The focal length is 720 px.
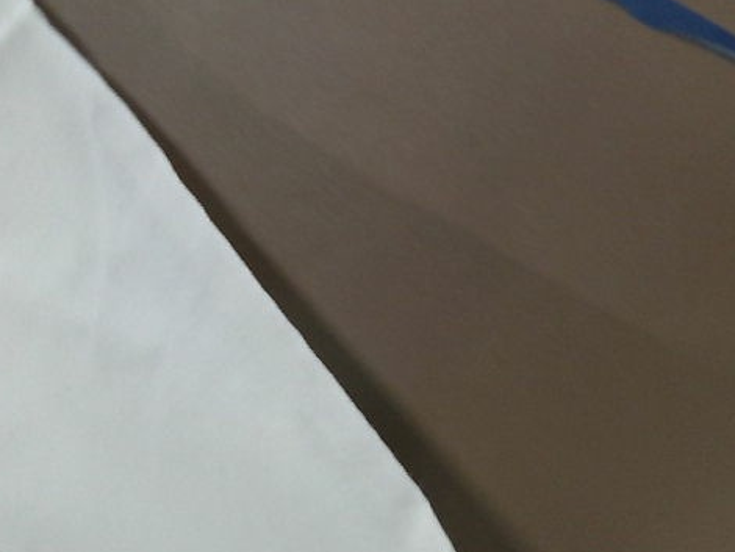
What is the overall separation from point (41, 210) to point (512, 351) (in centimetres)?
15.4

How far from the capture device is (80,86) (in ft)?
0.78

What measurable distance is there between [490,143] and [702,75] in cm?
6.3

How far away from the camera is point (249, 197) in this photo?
228mm

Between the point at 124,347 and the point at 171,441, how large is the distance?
3.3cm

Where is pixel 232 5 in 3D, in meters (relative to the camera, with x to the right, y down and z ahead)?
(-0.041, -0.083, 0.228)

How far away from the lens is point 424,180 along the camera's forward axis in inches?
8.58

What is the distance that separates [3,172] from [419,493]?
165mm

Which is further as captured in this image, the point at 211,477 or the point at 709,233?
the point at 211,477

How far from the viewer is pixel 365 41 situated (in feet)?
0.72

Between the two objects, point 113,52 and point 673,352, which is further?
point 113,52

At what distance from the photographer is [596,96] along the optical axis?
208 millimetres

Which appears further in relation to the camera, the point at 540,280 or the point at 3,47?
the point at 3,47

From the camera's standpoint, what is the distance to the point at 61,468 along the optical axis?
23.9 cm

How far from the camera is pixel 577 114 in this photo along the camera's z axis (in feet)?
0.69

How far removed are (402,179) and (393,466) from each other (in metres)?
0.09

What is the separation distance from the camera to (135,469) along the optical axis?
9.25 inches

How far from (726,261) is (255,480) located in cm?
15.6

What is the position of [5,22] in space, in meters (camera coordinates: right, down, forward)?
(-0.116, -0.081, 0.242)

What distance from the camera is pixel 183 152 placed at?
0.761ft

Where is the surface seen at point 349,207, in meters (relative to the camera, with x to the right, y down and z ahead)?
(-0.005, -0.021, 0.223)
